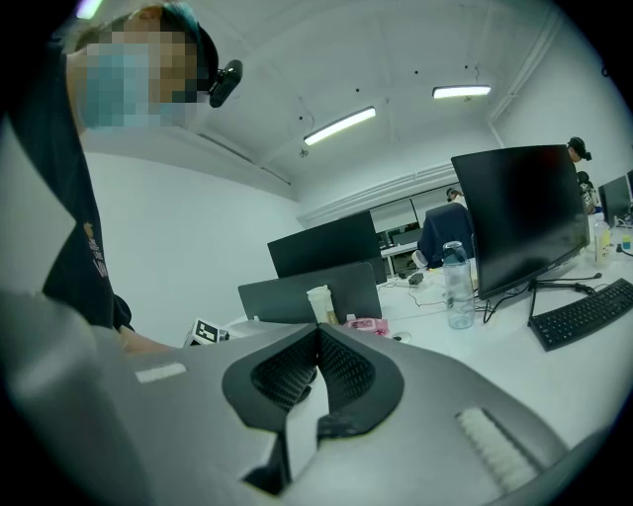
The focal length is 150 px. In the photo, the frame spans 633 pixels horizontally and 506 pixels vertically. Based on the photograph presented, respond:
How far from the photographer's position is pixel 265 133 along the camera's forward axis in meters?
2.341

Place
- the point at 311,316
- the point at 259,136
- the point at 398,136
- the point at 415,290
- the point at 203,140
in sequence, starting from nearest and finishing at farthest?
the point at 311,316 < the point at 415,290 < the point at 203,140 < the point at 259,136 < the point at 398,136

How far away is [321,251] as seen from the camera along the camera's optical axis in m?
0.772

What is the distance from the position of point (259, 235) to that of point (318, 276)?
6.749 ft

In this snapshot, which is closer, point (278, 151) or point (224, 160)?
point (224, 160)

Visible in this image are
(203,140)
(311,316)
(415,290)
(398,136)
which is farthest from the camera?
(398,136)

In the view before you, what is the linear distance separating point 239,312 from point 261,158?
2.980 meters

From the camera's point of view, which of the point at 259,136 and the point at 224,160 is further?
the point at 259,136

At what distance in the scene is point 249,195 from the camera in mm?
2439

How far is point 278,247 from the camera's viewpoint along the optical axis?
0.859 metres

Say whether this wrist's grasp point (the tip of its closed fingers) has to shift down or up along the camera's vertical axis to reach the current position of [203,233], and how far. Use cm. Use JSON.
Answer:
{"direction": "up", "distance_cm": 26.1}

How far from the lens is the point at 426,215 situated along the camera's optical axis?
3.325 ft

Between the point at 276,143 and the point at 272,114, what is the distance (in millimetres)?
718

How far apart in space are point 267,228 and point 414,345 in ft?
8.661

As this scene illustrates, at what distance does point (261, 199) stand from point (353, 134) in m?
2.368

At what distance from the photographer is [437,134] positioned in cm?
215.4

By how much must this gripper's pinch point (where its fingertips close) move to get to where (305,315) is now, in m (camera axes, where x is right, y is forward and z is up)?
(-0.060, 0.570, -0.256)

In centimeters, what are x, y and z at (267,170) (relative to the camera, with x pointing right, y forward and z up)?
(-123.5, 322.5, 192.3)

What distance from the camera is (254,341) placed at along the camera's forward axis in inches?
3.02

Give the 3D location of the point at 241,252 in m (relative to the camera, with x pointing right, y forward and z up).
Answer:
(-1.103, 1.995, -0.025)

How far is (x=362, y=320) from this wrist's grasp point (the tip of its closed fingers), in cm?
49.8

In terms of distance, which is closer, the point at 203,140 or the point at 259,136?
the point at 203,140

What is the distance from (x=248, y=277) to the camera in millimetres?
1975

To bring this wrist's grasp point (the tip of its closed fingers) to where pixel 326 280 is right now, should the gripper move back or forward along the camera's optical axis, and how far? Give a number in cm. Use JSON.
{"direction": "forward", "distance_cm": 50.0}

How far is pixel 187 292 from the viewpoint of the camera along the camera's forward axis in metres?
1.227

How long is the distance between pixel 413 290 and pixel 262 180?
3334 millimetres

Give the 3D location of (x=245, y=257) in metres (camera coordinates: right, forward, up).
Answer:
(-1.056, 2.026, -0.096)
